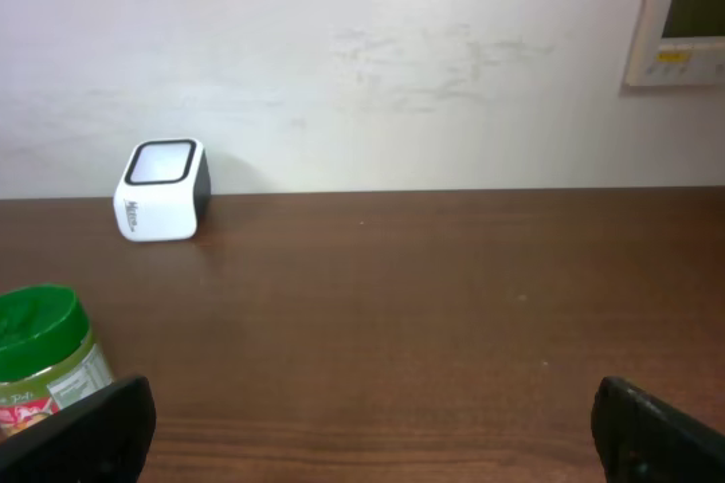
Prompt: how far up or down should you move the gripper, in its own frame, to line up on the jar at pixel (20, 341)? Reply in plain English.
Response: Shift 8.2 cm down.

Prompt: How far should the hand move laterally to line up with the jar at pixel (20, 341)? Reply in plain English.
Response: Roughly 19.7 cm to the left.

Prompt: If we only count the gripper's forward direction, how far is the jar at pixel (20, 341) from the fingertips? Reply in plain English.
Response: I'd say 12.4 cm.

